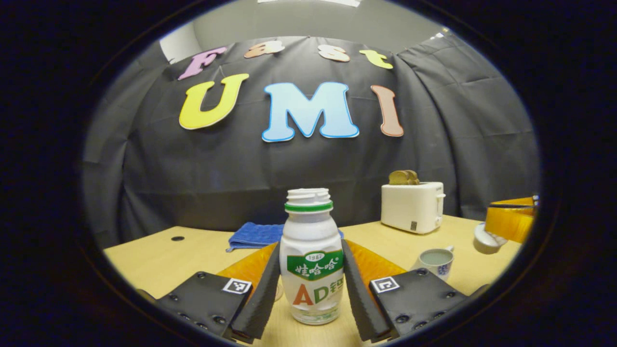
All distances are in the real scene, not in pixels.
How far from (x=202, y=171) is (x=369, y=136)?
0.69m

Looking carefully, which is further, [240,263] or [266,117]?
[266,117]

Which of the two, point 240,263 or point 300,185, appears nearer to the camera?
point 240,263

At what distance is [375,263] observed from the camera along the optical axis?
8.8cm

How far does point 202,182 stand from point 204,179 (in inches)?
0.71

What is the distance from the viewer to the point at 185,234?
43.4cm

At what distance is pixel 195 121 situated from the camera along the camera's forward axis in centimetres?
49.7

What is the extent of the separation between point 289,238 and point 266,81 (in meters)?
0.71

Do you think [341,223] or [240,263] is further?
[341,223]

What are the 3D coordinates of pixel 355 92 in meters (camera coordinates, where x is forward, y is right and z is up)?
(0.586, 0.212, 0.432)

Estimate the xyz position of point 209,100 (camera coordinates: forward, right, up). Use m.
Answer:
(0.511, -0.450, 0.385)

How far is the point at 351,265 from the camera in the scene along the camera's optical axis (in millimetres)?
92

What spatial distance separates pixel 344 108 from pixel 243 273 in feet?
2.17

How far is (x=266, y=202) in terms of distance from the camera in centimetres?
52.0

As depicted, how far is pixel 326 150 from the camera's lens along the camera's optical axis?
1.810 feet

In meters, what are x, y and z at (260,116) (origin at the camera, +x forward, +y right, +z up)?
(0.533, -0.188, 0.261)

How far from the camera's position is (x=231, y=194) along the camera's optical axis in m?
0.51

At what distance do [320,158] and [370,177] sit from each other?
213 mm

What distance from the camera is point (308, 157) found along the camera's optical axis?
543 mm

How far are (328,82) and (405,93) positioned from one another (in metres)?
0.47

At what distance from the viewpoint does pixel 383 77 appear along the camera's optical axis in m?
0.62
